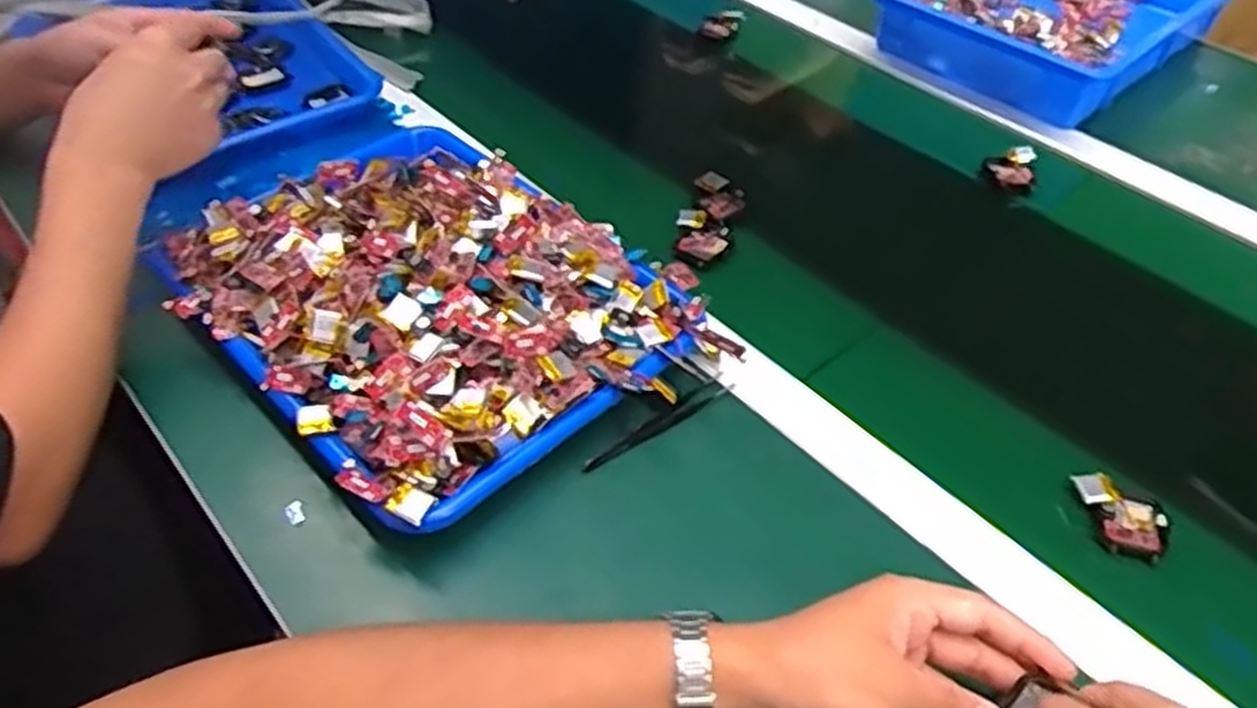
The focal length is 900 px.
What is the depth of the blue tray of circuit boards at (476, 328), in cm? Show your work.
Edge pixels: (203, 202), (488, 499)
True span parallel to the image plane ≈ 27.6 cm
Span in pixels = sqrt((488 - 203)^2 + (499 - 202)^2) = 412 px
Distance = focal length * true span / span in pixels = 900 * 27.6 / 412 = 60.3 cm
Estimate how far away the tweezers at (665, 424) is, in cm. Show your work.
Edge pixels: (586, 472), (721, 382)
True span parallel to the image plane ≈ 10.3 cm
Span in pixels = sqrt((721 - 586)^2 + (472 - 382)^2) = 162 px
Distance = focal length * true span / span in pixels = 900 * 10.3 / 162 = 57.2 cm
